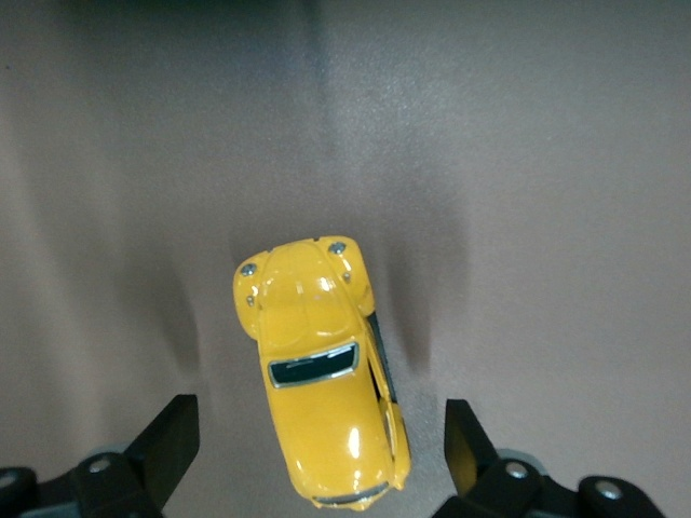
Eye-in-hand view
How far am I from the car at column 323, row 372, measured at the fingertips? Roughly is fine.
The gap is 4 cm.
